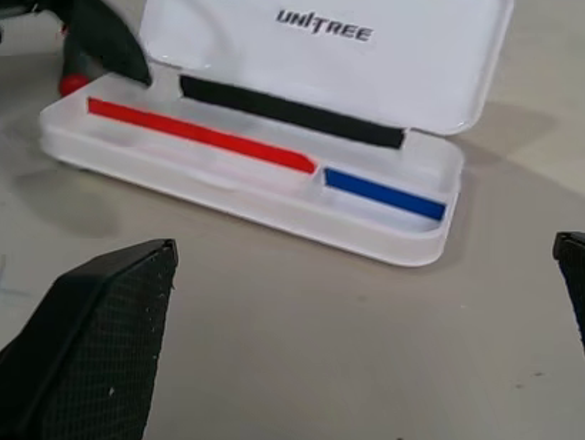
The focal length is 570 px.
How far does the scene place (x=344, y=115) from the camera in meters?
0.269

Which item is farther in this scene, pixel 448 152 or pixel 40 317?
pixel 448 152

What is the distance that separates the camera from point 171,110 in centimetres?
28.3

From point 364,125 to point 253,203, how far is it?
0.247 ft

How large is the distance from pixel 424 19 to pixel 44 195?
0.593 feet

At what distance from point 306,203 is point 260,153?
49mm

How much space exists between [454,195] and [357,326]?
0.077 metres

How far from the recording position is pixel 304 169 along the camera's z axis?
0.841 feet

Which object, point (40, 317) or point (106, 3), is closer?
point (40, 317)

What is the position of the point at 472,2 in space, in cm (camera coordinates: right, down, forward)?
(7.8, -9.4, 23.9)

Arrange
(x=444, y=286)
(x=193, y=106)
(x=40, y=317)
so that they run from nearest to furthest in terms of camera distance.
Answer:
(x=40, y=317) < (x=444, y=286) < (x=193, y=106)

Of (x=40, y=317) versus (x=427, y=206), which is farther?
(x=427, y=206)

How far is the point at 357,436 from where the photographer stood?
159 millimetres

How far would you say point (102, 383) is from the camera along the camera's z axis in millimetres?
70

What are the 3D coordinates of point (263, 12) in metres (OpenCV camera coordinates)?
(-0.014, -0.098, 0.268)

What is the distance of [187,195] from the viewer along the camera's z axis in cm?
23.8

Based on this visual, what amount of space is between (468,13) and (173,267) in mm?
197

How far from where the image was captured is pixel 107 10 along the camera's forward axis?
260 mm

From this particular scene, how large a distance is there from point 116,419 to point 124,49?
219mm

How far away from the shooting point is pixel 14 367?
63 mm

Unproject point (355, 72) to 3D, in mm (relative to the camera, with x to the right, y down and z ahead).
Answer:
(30, -69, 261)

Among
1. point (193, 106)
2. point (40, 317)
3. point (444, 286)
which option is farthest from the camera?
point (193, 106)

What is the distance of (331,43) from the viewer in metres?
0.262
